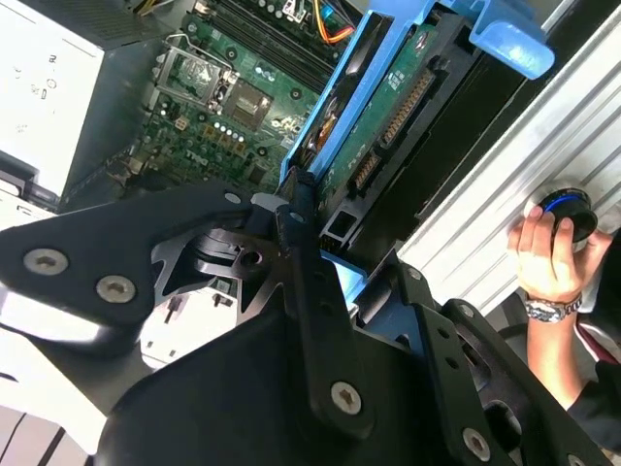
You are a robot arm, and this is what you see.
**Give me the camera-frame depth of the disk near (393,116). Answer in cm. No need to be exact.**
Around 11 centimeters.

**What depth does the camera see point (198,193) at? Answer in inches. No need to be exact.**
Around 4 inches.

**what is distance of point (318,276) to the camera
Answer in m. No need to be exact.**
Around 0.09 meters.

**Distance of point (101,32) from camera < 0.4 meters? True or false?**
True.

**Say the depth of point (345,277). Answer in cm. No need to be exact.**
Around 13 centimeters.

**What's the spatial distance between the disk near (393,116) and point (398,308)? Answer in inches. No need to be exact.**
Around 2 inches.

